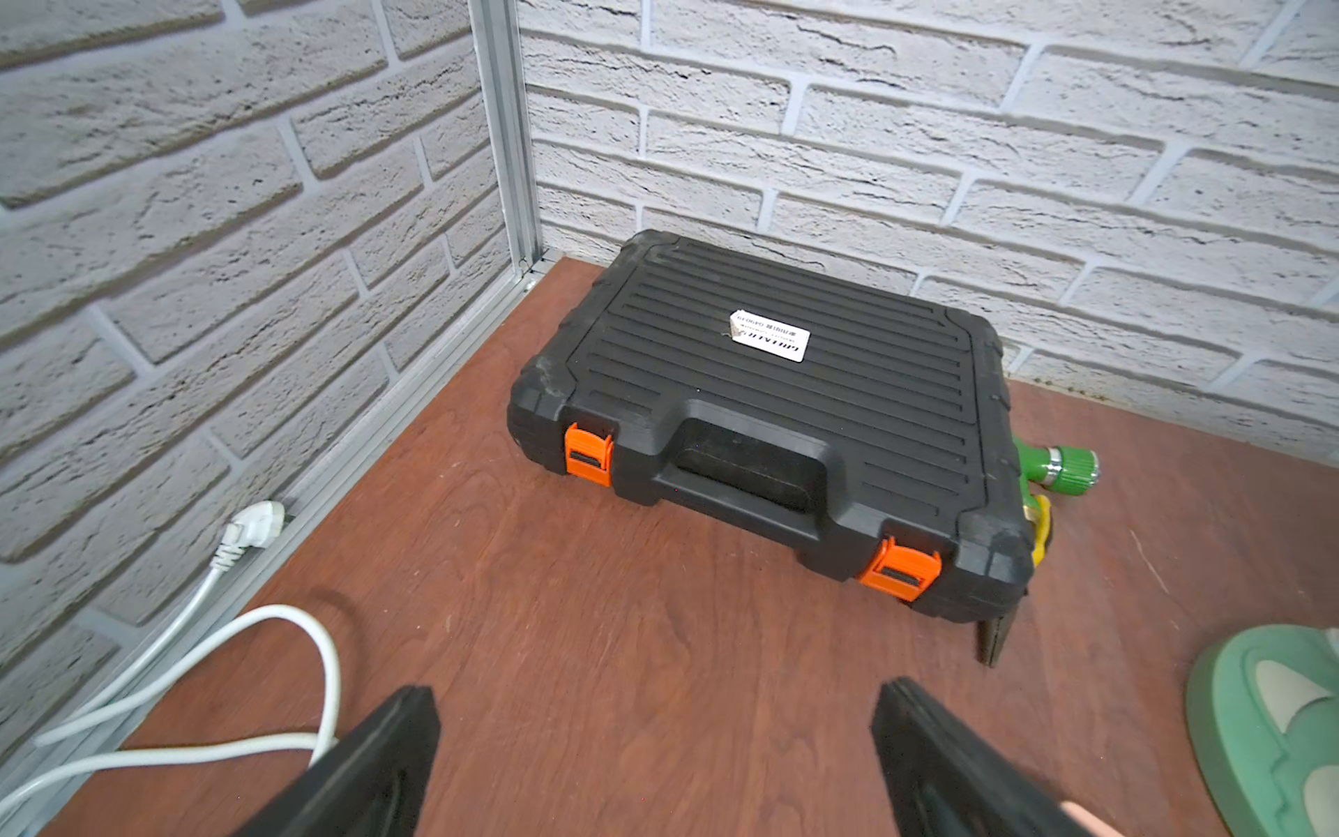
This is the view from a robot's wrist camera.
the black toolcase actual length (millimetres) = 350
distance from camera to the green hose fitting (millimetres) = 391
